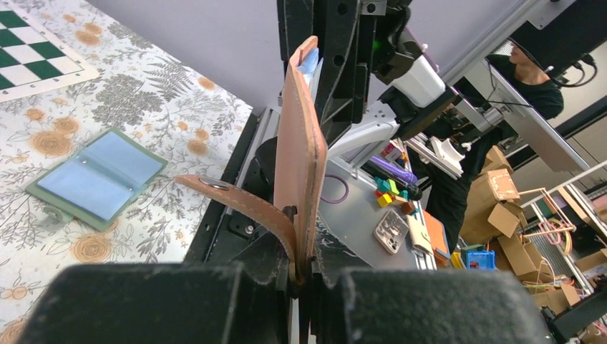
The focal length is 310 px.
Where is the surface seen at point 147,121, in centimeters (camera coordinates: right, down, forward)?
(-28.6, -9.8, 55.6)

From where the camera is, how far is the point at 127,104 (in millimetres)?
552

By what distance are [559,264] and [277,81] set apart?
3.702 metres

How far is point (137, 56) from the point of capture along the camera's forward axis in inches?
25.26

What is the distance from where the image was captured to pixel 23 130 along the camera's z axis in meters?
0.419

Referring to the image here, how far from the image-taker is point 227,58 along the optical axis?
746 millimetres

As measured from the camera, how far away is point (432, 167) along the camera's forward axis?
54.84 inches

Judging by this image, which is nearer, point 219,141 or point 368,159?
point 219,141

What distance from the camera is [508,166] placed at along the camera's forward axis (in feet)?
12.275

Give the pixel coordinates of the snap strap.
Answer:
[229,197]

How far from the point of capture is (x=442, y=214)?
1440 millimetres

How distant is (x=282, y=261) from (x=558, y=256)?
4106 millimetres

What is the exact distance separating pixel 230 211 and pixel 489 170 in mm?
3428

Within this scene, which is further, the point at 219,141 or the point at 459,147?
the point at 459,147

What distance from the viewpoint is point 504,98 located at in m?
0.790

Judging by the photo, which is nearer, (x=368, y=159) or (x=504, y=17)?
(x=504, y=17)

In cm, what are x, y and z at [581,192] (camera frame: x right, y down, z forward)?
(315.3, 19.5, 346.8)

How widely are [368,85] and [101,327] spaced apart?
0.254 metres
